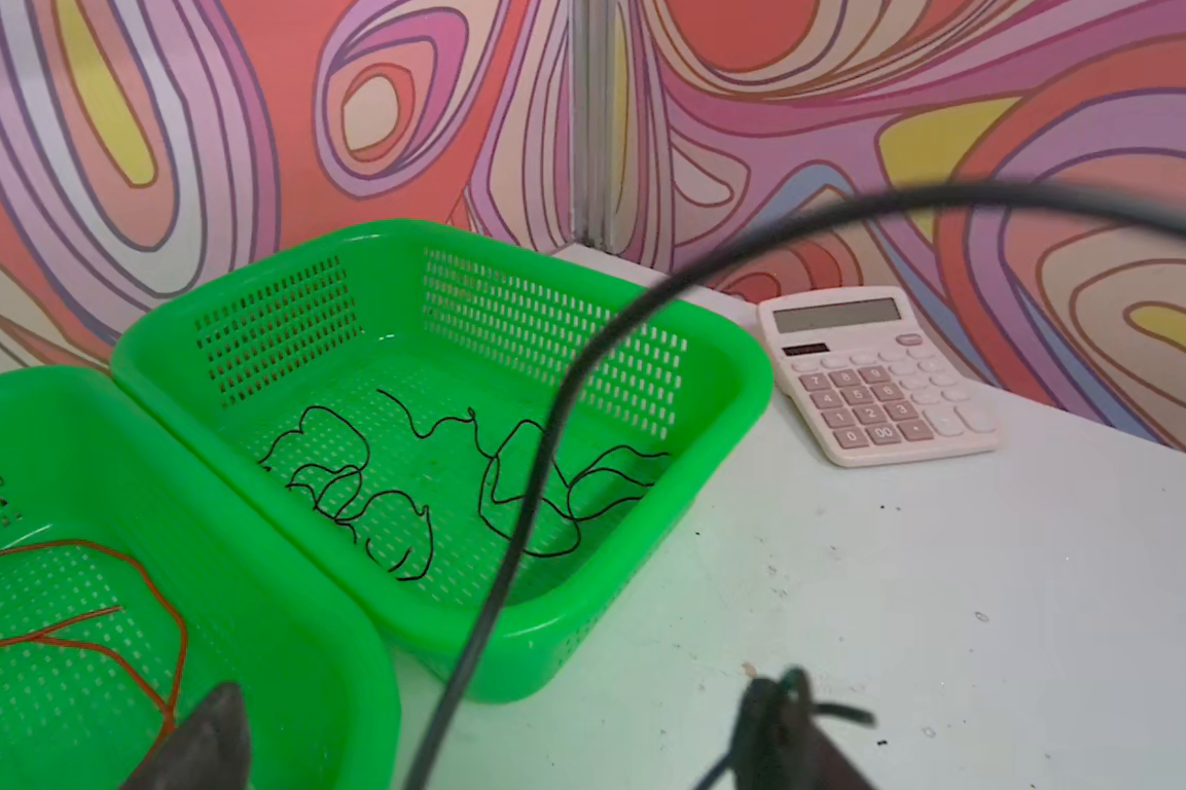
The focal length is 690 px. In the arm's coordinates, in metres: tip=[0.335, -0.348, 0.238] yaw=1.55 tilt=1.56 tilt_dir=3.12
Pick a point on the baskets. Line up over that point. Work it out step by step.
Baskets: pixel (363, 663)
Going straight down, the gripper lands: below the picture
Offset right in the picture ~ -0.050 m
Offset up in the picture ~ 0.108 m
Picture right, in the arm's axes = (cos(yaw), sin(yaw)) = (cos(1.55), sin(1.55)) = (0.021, 1.000)
Picture up, in the arm's axes = (-sin(yaw), cos(yaw)) = (-1.000, 0.021)
Move = offset right * picture right + offset up * picture up = -0.050 * (0.021, 1.000) + 0.108 * (-1.000, 0.021) = (-0.109, -0.048) m
Goal = tip + move = (0.335, -0.348) + (-0.109, -0.048) = (0.226, -0.396) m
Distance to move = sqrt((-0.109)**2 + (-0.048)**2) = 0.119 m
Lined up already (within 0.02 m)? 0.119 >= 0.02, so no
